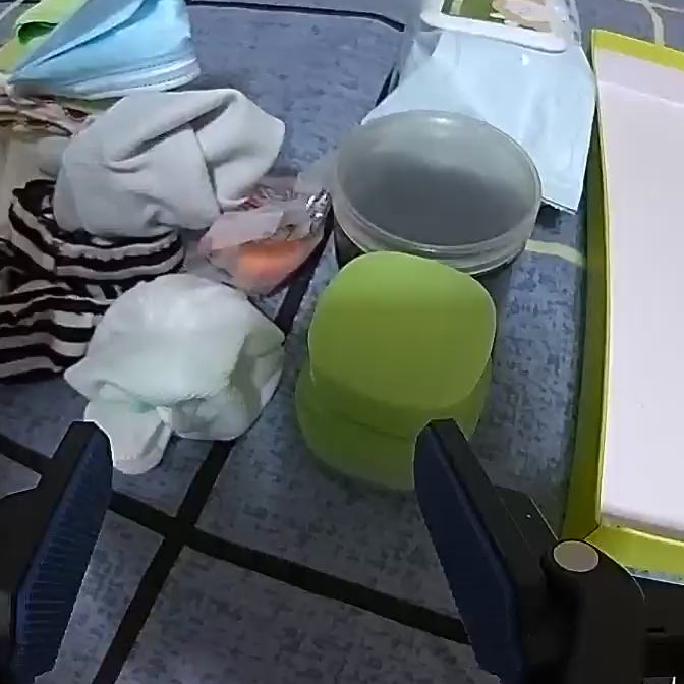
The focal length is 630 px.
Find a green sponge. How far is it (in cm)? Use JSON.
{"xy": [399, 375], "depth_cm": 15.1}
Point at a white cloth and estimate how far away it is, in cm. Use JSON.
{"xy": [180, 364], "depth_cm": 17.9}
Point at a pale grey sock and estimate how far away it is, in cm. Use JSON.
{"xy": [160, 171], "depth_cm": 20.3}
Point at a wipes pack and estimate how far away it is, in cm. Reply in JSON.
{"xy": [496, 18], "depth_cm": 23.6}
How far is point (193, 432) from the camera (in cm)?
19.7
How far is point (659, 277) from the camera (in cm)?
22.8
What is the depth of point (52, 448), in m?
0.209
